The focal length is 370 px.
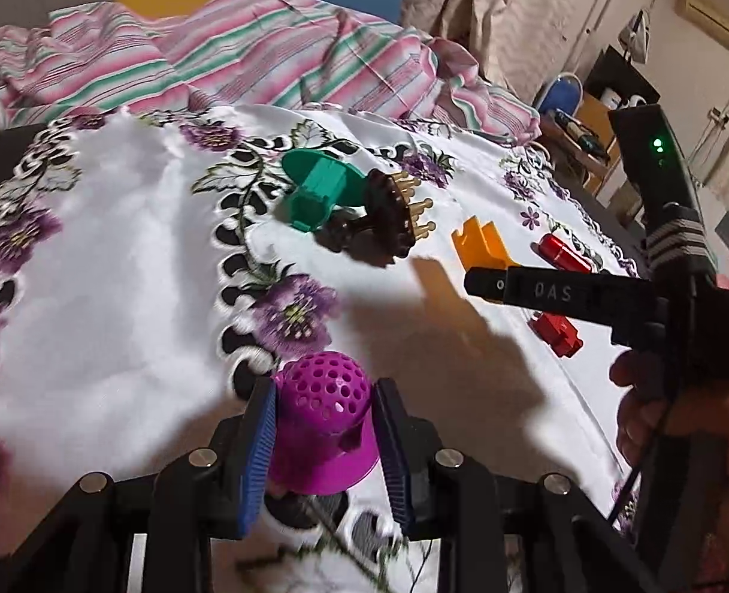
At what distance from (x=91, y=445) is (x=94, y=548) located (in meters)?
0.10

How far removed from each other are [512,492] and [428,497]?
20 millimetres

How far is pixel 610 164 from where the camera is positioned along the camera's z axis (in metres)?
1.73

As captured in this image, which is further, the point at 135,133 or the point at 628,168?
the point at 135,133

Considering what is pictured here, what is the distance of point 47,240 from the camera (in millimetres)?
158

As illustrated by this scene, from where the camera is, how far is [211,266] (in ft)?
0.64

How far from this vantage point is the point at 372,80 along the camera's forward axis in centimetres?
53.5

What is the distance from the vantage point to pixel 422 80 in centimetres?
55.1

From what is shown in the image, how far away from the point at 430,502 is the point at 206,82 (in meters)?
0.61

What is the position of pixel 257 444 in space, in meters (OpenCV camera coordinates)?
(-0.025, 0.037, 0.083)

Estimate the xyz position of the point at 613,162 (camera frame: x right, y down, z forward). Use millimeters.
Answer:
(1511, -774, 1730)

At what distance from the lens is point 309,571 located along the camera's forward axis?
0.11 meters

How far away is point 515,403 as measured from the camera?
0.21 meters

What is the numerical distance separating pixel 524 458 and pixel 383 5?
3.497 ft

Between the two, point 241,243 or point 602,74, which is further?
point 602,74

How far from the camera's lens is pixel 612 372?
0.14 metres

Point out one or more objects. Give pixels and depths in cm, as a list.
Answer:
- purple perforated cap (324, 420): 10.9 cm
- white embroidered cloth (123, 291): 16.4 cm

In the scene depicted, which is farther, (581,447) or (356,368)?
(581,447)
